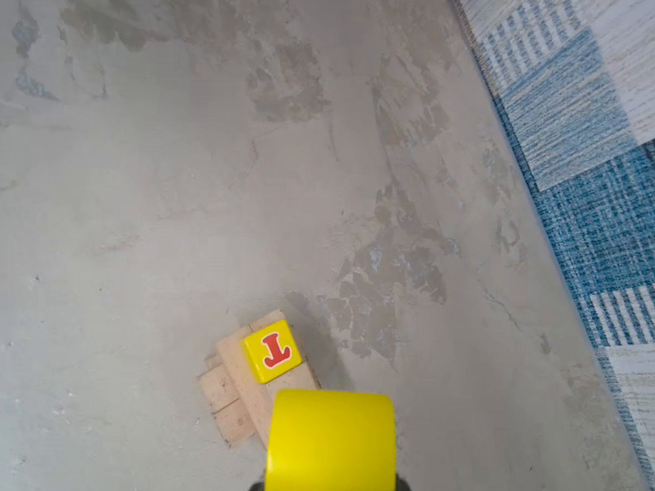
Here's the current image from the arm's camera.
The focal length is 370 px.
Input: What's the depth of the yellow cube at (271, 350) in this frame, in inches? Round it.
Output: Around 9 inches.
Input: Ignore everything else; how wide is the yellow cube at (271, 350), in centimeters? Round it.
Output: Around 3 centimeters.
